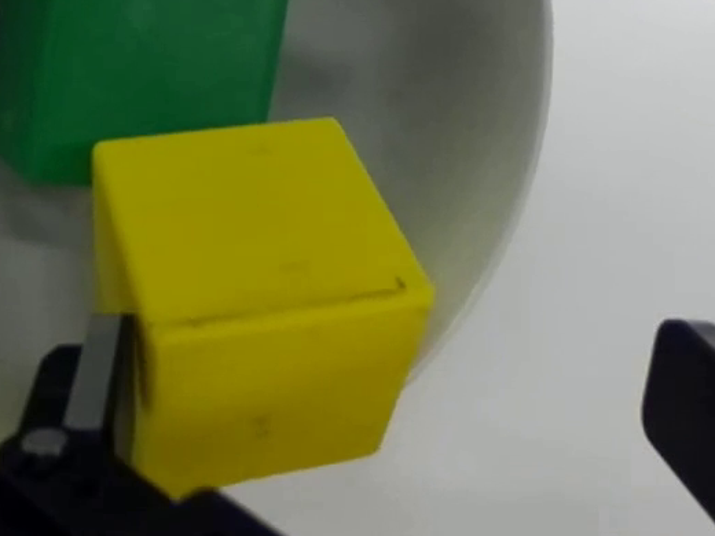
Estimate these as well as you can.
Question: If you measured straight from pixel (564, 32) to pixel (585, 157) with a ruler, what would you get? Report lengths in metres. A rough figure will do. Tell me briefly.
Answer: Looks like 0.04 m.

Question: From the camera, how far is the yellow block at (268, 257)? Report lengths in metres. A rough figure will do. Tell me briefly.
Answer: Close to 0.15 m.

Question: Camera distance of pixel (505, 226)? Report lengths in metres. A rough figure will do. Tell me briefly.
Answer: I'd say 0.21 m.

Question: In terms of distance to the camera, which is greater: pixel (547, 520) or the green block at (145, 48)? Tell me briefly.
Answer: Pixel (547, 520) is farther.

